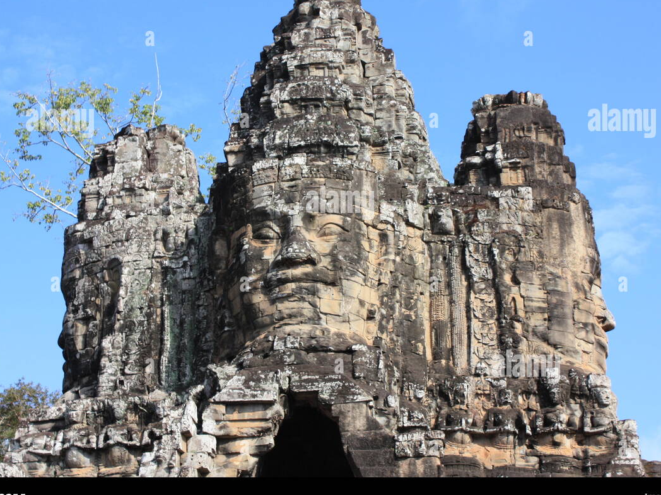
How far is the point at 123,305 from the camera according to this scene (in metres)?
28.8

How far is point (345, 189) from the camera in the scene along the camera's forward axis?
2682cm

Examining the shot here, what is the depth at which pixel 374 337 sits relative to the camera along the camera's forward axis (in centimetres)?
2639

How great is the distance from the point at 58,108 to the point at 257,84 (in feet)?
39.9

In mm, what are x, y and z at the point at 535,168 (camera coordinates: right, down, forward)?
(4000, -1542, 29196)

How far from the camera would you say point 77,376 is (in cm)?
2925

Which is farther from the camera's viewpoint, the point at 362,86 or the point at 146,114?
the point at 146,114

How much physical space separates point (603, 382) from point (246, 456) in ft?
22.1

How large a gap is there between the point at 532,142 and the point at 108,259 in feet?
28.4

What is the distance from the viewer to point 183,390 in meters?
27.9

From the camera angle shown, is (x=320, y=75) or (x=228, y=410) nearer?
(x=228, y=410)

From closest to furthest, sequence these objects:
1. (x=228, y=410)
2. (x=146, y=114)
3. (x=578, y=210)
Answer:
(x=228, y=410) < (x=578, y=210) < (x=146, y=114)

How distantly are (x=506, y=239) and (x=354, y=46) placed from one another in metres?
5.11

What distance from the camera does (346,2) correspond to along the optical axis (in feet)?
101

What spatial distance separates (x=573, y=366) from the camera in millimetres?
27324

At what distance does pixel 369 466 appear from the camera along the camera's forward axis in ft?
78.4

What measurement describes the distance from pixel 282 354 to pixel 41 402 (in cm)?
1358

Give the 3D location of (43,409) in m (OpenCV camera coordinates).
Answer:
(-5.30, 2.99, 27.78)

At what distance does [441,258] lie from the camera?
28.2 m

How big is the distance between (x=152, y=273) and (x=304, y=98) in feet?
14.9

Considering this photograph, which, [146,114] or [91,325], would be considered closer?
[91,325]

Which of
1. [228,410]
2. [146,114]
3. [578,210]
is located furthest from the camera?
[146,114]

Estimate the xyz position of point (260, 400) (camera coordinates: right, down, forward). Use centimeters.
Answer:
(-113, 248, 2430)
